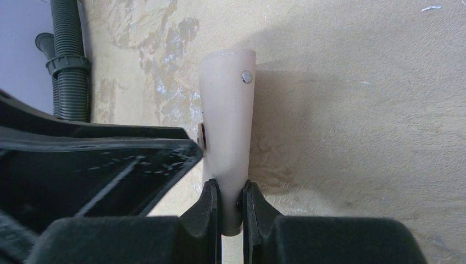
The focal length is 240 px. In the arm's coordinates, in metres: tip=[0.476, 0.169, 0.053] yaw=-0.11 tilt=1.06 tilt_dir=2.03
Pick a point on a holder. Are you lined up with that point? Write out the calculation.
Holder: pixel (228, 121)
Spot straight below the gripper: (270, 171)
Gap right in the image: about 0.009 m, ignoring height (the point only appears left of the landing spot because of the viewpoint)
Gap up in the image: about 0.033 m
Image right, in the arm's axes = (cos(yaw), sin(yaw)) = (cos(-0.11), sin(-0.11)) = (0.994, -0.110)
Image up, in the arm's axes = (-sin(yaw), cos(yaw)) = (0.110, 0.994)
Move = gap right * image right + gap up * image up = 0.009 * (0.994, -0.110) + 0.033 * (0.110, 0.994) = (0.013, 0.032) m
Goal = tip + move = (0.476, 0.169) + (0.013, 0.032) = (0.489, 0.201) m
Distance to move = sqrt(0.013^2 + 0.032^2) = 0.035 m
Lined up (within 0.02 m)? 0.035 >= 0.02, so no
